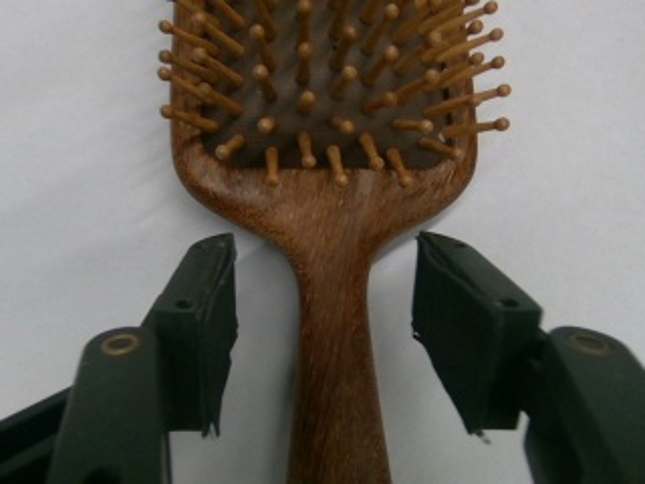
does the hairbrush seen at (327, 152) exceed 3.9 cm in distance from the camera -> yes
